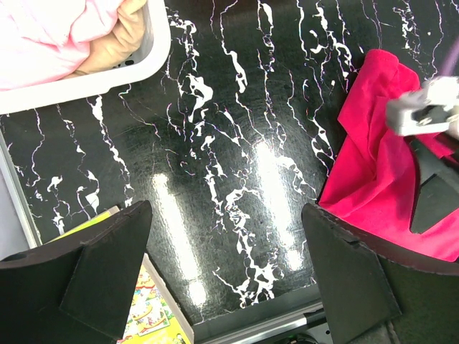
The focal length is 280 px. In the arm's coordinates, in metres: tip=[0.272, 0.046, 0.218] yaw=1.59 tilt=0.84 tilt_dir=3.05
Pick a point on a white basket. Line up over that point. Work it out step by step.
White basket: at (147, 60)
Where the gripper would land: (208, 184)
Gap right in the image ≈ -0.059 m
Gap up in the image ≈ 0.112 m
Image right, in the arm's axes = (cos(yaw), sin(yaw)) = (cos(1.59), sin(1.59)) = (-0.019, 1.000)
Image up, in the arm's axes = (-sin(yaw), cos(yaw)) = (-1.000, -0.019)
Move = gap right * image right + gap up * image up = -0.059 * (-0.019, 1.000) + 0.112 * (-1.000, -0.019) = (-0.111, -0.061) m
New position = tip + move = (0.272, 0.046) + (-0.111, -0.061) = (0.161, -0.015) m
Length of the move = sqrt((-0.111)^2 + (-0.061)^2) = 0.127 m
Already lined up (within 0.02 m)? 0.127 >= 0.02, so no
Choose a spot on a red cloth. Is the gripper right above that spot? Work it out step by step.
Red cloth: at (370, 186)
Where the gripper would land: (208, 184)
Gap right in the image ≈ 0.202 m
Gap up in the image ≈ -0.001 m
Image right, in the arm's axes = (cos(yaw), sin(yaw)) = (cos(1.59), sin(1.59)) = (-0.019, 1.000)
Image up, in the arm's axes = (-sin(yaw), cos(yaw)) = (-1.000, -0.019)
Move = gap right * image right + gap up * image up = 0.202 * (-0.019, 1.000) + (-0.001) * (-1.000, -0.019) = (-0.003, 0.202) m
New position = tip + move = (0.272, 0.046) + (-0.003, 0.202) = (0.269, 0.248) m
Length of the move = sqrt((-0.003)^2 + 0.202^2) = 0.202 m
Lined up (within 0.02 m)? 0.202 >= 0.02, so no
